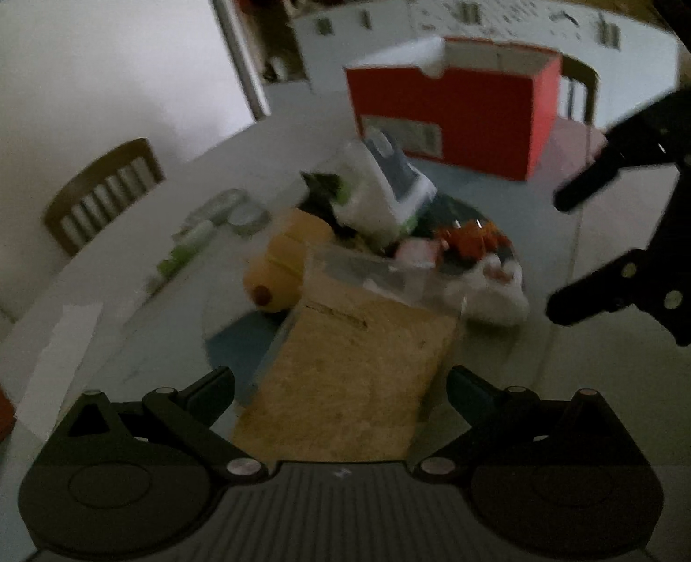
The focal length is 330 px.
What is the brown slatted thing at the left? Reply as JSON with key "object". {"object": "chair"}
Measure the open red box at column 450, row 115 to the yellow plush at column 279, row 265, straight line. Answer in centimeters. 21.3 cm
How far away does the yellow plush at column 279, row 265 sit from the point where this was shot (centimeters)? Somewhere near 20.5 cm.
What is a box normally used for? Holding or storing things
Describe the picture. A robot gripper reaches toward a clear bag with something flat and brown in it, lying on a table with a pile of small items, a red box and chairs behind.
